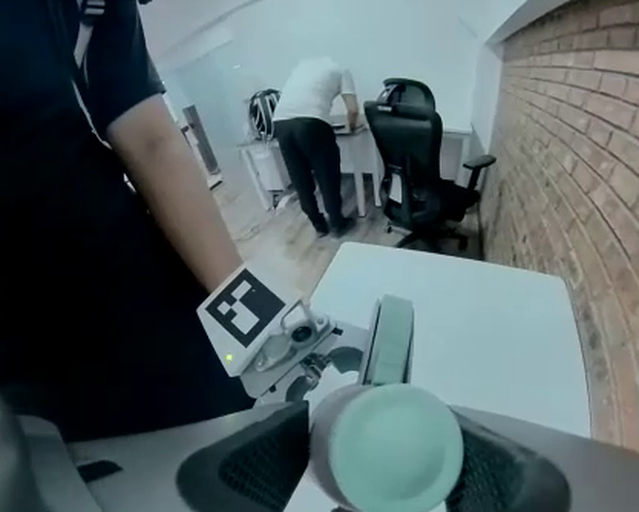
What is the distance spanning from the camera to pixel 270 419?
7.0cm

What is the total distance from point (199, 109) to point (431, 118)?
3416 mm

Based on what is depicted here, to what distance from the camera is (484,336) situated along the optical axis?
1.129 ft

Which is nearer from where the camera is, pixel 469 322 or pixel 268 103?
pixel 469 322

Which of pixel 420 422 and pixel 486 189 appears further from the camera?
pixel 486 189

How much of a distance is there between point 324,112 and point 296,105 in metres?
0.188

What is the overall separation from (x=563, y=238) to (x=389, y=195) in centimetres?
100.8

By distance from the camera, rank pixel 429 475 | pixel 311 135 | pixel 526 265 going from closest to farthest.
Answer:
1. pixel 429 475
2. pixel 526 265
3. pixel 311 135

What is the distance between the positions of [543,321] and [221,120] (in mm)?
3756

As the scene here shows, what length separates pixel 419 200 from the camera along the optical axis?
121.4 centimetres

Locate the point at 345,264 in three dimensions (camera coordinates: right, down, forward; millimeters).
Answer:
(65, 21, 588)

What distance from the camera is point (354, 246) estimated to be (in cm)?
63.5

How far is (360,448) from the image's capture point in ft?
0.179

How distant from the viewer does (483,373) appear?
0.296 metres

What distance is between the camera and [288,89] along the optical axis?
1.484 meters

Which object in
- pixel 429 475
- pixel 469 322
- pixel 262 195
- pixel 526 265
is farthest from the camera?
pixel 262 195

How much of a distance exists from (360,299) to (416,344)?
0.517 feet

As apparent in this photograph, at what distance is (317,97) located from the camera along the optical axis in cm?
144.2

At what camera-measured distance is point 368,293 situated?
0.498 meters

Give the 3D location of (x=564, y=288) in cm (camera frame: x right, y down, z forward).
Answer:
(57.0, 5.5, 35.3)

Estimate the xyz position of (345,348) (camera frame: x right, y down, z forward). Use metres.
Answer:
(0.021, 0.082, 0.192)

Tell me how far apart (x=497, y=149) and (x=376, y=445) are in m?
1.965

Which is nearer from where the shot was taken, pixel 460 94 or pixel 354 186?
pixel 460 94
